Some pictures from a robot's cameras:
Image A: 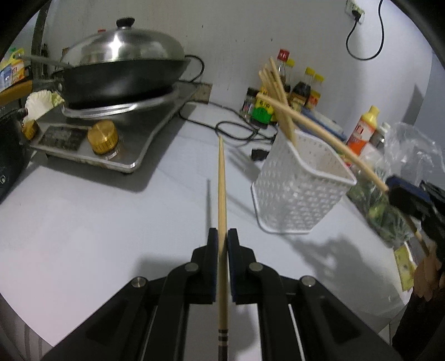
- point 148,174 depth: 257 mm
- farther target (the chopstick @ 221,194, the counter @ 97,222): the counter
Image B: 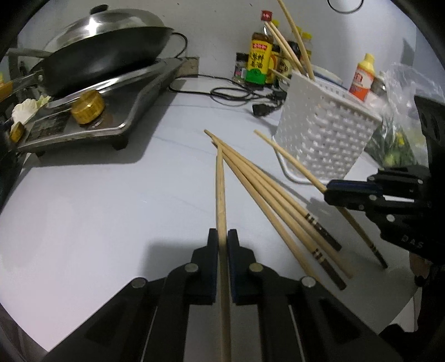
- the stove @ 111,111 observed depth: 144 mm
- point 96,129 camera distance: 136 mm
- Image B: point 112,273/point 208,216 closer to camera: point 112,273
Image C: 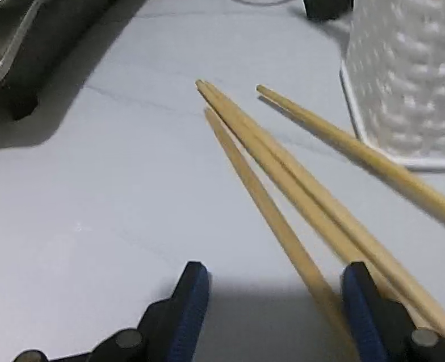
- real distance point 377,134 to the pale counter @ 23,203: 187 mm
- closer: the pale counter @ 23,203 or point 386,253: point 386,253
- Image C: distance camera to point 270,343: 113 mm
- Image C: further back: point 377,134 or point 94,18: point 94,18
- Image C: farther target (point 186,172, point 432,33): point 186,172
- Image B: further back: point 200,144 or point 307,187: point 200,144
